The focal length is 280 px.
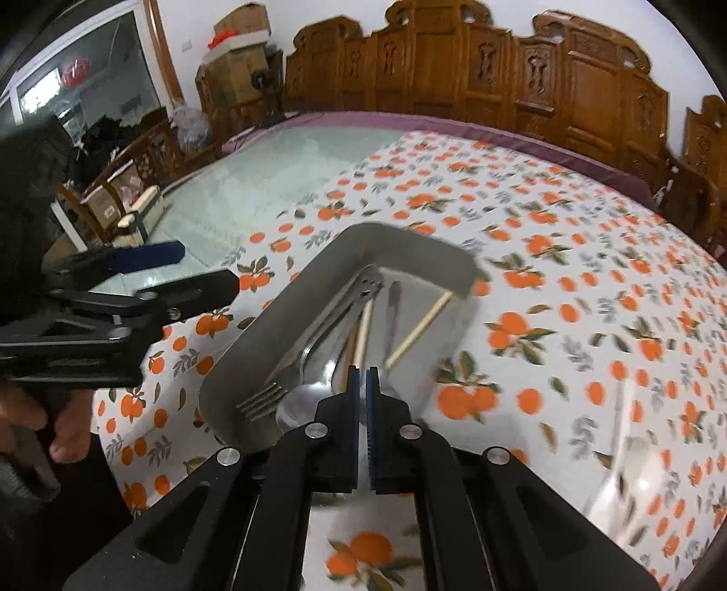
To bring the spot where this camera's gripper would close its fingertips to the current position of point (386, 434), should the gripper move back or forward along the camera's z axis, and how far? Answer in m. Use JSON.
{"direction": "back", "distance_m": 0.049}

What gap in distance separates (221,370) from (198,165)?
5.726 feet

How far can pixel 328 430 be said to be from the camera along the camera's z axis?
78 mm

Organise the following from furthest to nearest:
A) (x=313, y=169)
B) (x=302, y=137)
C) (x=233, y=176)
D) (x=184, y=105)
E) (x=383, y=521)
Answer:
(x=184, y=105) > (x=302, y=137) > (x=233, y=176) > (x=313, y=169) > (x=383, y=521)

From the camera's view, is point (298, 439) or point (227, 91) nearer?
point (298, 439)

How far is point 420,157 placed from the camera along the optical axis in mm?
450

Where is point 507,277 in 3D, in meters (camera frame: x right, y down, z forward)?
(0.143, -0.030, 0.249)

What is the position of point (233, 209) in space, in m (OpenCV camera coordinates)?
(-0.228, -0.173, 0.439)

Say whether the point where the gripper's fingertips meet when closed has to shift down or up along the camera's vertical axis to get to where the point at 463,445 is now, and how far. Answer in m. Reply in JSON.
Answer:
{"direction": "down", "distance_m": 0.057}

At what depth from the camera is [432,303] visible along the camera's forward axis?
23.9 cm

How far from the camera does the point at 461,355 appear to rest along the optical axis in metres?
0.207

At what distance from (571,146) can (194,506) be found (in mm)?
1273

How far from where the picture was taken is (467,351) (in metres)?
0.209

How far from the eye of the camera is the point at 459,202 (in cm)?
34.0

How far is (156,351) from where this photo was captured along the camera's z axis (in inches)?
9.96

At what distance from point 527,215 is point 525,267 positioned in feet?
0.356

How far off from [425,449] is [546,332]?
19.7cm

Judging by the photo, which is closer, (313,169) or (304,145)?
(313,169)

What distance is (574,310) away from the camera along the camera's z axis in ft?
0.696

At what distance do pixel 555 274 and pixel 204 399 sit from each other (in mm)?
333

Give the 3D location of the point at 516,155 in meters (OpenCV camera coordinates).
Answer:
(0.313, -0.306, 0.441)

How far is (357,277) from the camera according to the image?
0.885 feet

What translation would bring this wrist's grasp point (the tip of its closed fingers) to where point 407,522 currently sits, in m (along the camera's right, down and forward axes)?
(0.028, 0.100, 0.008)

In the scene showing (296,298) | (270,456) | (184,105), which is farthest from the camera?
(184,105)

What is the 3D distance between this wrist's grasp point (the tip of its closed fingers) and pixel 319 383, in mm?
88

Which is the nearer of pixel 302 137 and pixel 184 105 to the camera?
pixel 302 137

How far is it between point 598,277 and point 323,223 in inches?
13.52
